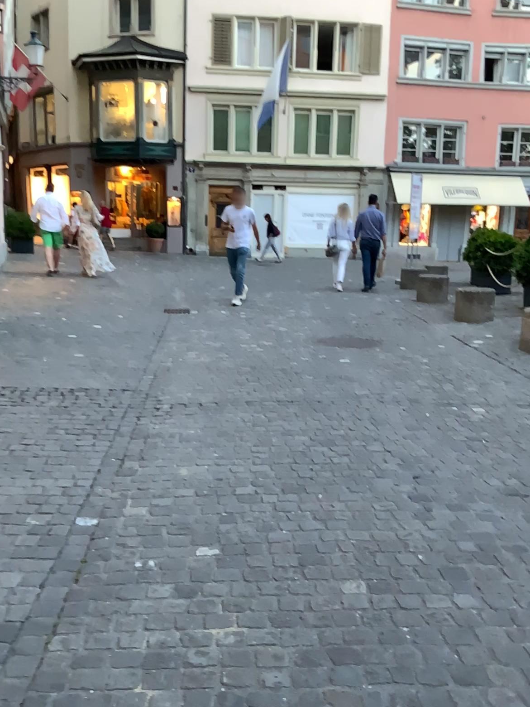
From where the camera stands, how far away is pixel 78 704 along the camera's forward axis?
191 centimetres

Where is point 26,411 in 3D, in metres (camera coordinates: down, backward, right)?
(0.37, -4.60, -1.51)

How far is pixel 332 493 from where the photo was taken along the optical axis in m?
3.39

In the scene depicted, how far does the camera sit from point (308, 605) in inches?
94.1

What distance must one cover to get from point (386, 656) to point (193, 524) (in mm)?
1156

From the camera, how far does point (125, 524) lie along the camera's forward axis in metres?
3.04

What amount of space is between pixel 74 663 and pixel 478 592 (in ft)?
4.47

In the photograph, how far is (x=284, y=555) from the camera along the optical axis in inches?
109

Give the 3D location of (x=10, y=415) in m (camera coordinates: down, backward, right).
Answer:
(0.39, -4.52, -1.60)

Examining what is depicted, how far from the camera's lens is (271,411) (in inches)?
187

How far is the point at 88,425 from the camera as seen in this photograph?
437cm

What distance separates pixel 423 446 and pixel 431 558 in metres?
1.43

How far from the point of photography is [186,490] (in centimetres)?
341

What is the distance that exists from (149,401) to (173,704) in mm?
3115

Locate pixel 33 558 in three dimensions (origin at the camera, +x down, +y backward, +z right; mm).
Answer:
(773, -2715, -873)

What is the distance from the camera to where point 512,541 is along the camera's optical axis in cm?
291
